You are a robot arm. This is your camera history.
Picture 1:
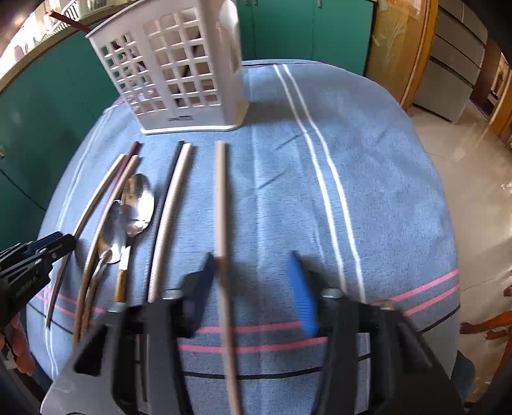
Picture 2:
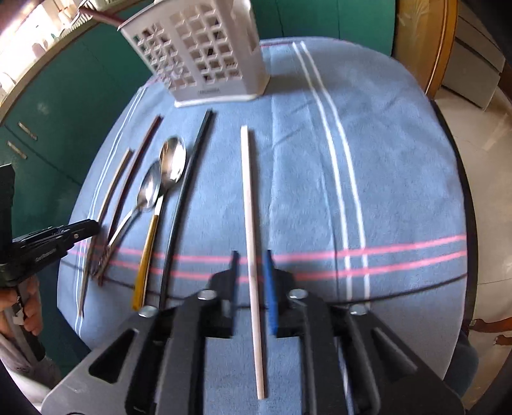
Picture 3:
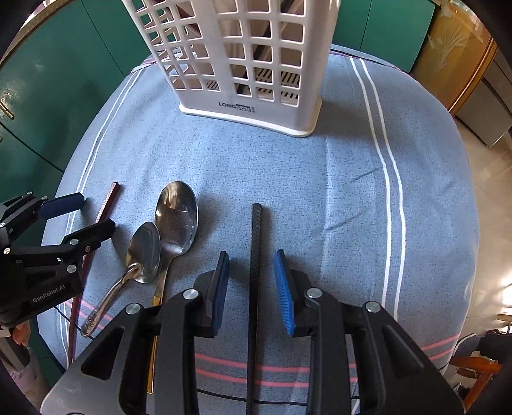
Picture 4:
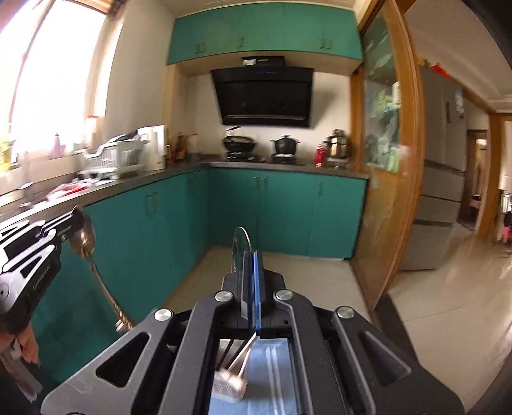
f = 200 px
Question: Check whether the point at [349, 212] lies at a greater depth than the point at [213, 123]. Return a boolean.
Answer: False

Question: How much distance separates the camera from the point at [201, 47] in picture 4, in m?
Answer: 1.307 meters.

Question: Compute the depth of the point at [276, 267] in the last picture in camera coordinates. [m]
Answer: 1.518 meters.

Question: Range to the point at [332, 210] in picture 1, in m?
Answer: 0.141 meters.

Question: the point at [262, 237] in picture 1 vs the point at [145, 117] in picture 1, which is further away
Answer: The point at [145, 117] in picture 1.

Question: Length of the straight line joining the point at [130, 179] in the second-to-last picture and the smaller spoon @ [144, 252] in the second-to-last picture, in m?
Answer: 0.077 meters.

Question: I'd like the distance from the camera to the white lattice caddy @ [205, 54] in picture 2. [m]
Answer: 0.157 meters.

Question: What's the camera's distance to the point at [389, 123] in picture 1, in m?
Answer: 0.180 meters.

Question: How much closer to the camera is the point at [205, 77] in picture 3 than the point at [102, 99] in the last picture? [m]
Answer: 0.763 meters.

